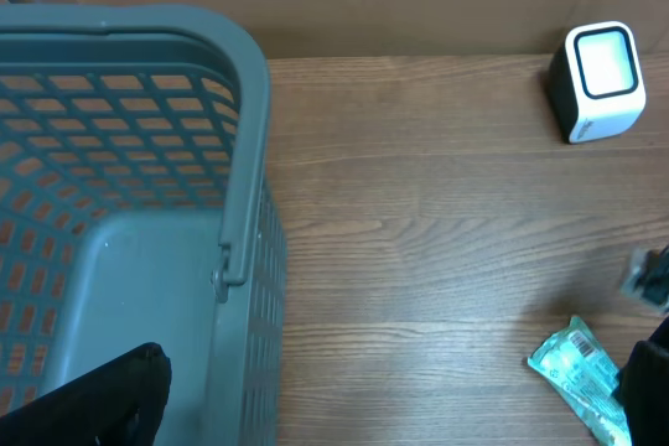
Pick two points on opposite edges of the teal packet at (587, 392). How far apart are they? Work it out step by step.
Actual size ~ 6.3 cm
Endpoints: (571, 408), (616, 367)
Size in the image = sqrt((616 - 571)**2 + (408 - 367)**2) = 61 px
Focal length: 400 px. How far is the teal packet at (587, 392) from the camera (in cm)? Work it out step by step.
Depth = focal length * actual size / size in the image = 400 * 6.3 / 61 = 41.3 cm
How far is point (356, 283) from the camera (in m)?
0.470
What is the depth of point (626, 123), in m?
0.510
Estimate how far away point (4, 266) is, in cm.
35.6
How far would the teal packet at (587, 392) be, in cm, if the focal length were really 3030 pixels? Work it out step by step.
Depth = focal length * actual size / size in the image = 3030 * 6.3 / 61 = 312.9 cm
